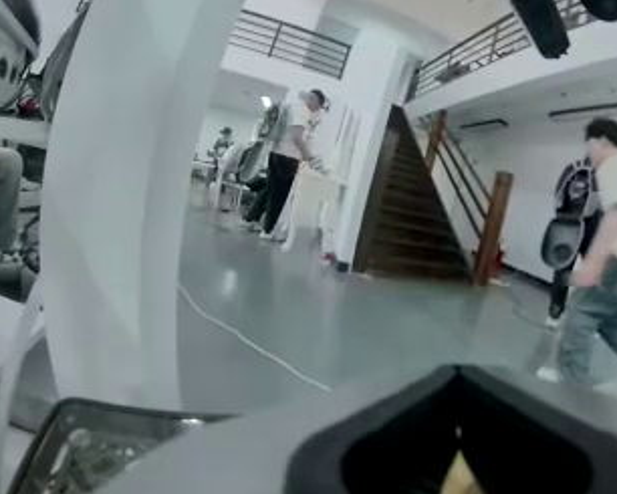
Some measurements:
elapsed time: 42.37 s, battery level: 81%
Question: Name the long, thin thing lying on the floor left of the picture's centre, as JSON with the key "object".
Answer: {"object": "white cable"}

Question: How far does the camera sit from the staircase located at x=420, y=202? Use meters.
Answer: 3.7 metres

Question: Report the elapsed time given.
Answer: The elapsed time is 42.37 s.

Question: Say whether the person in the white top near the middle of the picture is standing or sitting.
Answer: Standing

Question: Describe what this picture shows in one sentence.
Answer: A tilted, wide-angle view of a bright indoor space with white walls and a grey floor, where a few people stand near tables and a dark staircase, with part of a black gripper at the bottom edge.

